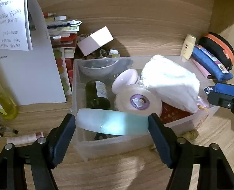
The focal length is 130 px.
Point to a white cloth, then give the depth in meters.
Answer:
(171,84), 0.166 meters

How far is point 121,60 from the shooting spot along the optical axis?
23.9 centimetres

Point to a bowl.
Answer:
(98, 68)

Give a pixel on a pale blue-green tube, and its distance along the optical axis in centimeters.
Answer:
[112,122], 11.0 centimeters

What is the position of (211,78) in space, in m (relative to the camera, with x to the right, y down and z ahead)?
(0.319, -0.048, 0.329)

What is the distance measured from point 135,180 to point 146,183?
0.02m

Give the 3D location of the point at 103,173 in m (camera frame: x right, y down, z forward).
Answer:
(-0.019, 0.116, 0.159)

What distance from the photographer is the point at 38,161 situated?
53 millimetres

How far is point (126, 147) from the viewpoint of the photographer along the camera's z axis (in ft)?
0.53

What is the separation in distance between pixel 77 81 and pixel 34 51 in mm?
86

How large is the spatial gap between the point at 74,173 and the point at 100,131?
0.348ft

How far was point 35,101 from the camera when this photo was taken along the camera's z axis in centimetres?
22.8

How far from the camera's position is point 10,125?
7.16 inches

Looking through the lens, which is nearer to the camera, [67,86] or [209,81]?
[67,86]

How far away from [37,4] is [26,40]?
44 millimetres

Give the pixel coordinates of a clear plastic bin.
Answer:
[79,141]

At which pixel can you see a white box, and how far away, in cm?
(95, 40), 23.5 cm

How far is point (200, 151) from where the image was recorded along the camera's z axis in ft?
0.22

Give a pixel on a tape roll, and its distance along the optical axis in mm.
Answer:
(138, 101), 172 mm

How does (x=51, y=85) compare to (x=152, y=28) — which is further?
(x=152, y=28)

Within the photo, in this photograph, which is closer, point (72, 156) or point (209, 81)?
point (72, 156)

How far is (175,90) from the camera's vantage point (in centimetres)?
16.1

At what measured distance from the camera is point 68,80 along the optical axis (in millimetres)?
237
